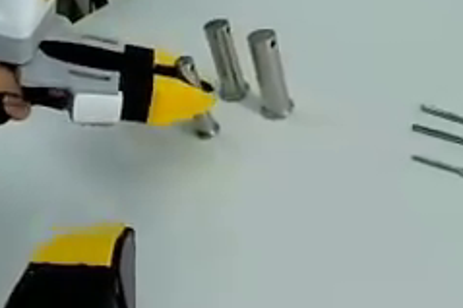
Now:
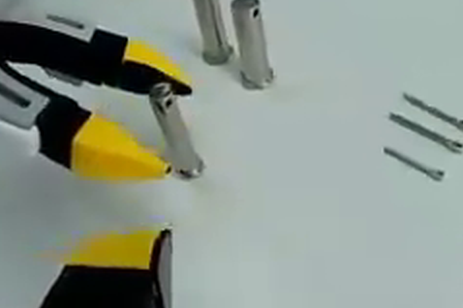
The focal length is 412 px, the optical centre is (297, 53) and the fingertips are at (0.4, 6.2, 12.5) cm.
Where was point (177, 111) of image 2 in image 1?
[213, 138]
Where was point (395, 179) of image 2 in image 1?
[425, 183]
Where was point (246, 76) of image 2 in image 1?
[267, 107]
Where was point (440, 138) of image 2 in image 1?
out of view
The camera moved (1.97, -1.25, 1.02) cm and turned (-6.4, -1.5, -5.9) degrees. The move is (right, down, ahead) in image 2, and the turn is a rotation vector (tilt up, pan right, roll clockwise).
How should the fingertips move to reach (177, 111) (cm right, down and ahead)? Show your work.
In image 1: (213, 138)
Lens distortion: small
Without the rotation = (213, 138) rotated by (6.4, 1.5, 5.9) degrees = (220, 82)
Parallax in x = 220 − 177 = 43 px
Pixels from centre = 220 − 297 = -77 px
Depth = (focal length × move right − pixels from centre × move ahead) ÷ parallax = (412 × 1.97 − (-77) × 1.02) ÷ 43 = (811.64 − (-78.54)) ÷ 43 = 890.18 ÷ 43 = 20.7 cm
Right of the camera ≈ -6.3 cm
Down from the camera ≈ 3.0 cm
Offset = (right, down, depth) − fingertips = (-6.3, 3.0, 20.7) − (0.4, 6.2, 12.5) = (-6.7, -3.2, 8.2) cm
Would the fingertips close on that exact spot? no
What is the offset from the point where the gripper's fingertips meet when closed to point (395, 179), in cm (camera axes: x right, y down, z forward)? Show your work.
In image 1: (425, 183)
Lens distortion: too large to triangulate
Estimated depth ≈ 21.8 cm
Right of the camera ≈ 5.5 cm
Down from the camera ≈ 7.0 cm
Offset = (right, down, depth) − fingertips = (5.5, 7.0, 21.8) − (0.4, 6.2, 12.5) = (5.1, 0.8, 9.3) cm
Would the fingertips close on that exact spot? no
